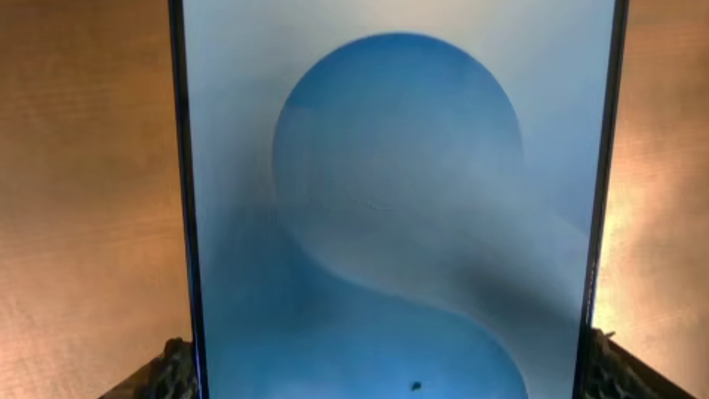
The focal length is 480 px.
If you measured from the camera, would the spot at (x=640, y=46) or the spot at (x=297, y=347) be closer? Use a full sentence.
Comparing the spot at (x=640, y=46) with the spot at (x=297, y=347), the nearer to the camera is the spot at (x=297, y=347).

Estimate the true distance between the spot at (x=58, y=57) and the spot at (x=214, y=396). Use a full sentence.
The real-world distance between the spot at (x=58, y=57) and the spot at (x=214, y=396) is approximately 0.128m.

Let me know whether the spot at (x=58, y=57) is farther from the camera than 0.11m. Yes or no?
Yes

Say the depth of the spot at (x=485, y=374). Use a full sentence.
Along the camera's viewing axis, the spot at (x=485, y=374) is 0.092m out.

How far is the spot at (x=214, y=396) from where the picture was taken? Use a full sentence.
In camera coordinates, the spot at (x=214, y=396) has a depth of 0.092m.

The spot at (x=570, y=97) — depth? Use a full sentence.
Measured from the camera, the spot at (x=570, y=97) is 0.082m away.

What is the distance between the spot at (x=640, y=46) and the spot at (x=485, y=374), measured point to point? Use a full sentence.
From the spot at (x=640, y=46) to the spot at (x=485, y=374) it is 0.177m.

